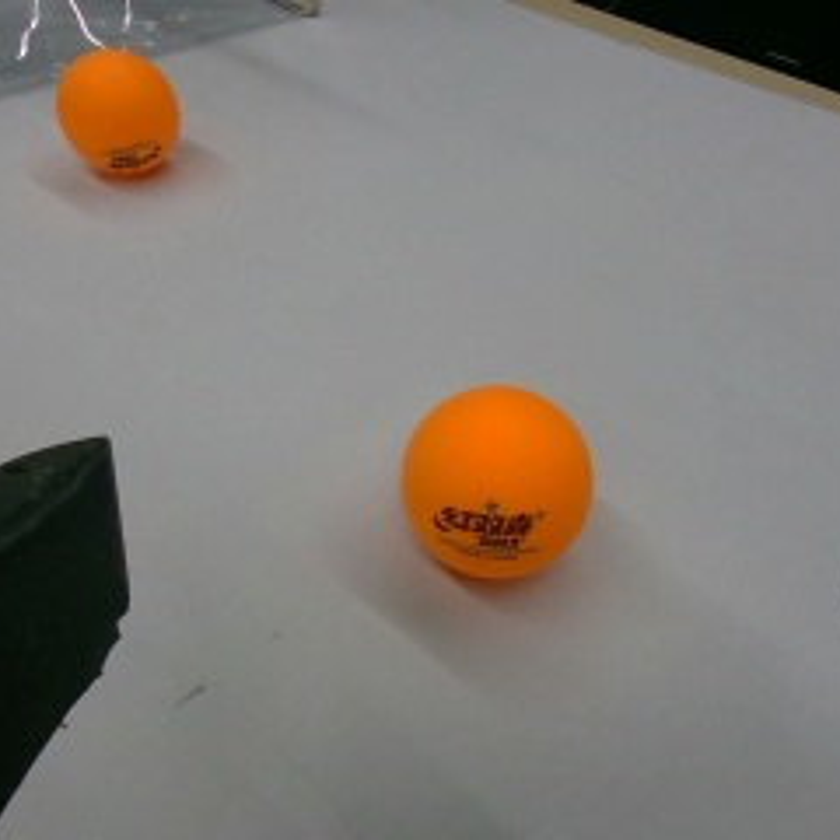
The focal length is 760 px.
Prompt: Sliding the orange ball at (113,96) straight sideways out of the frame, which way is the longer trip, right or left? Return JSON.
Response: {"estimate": "right"}

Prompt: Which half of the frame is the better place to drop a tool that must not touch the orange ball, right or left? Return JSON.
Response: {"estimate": "right"}

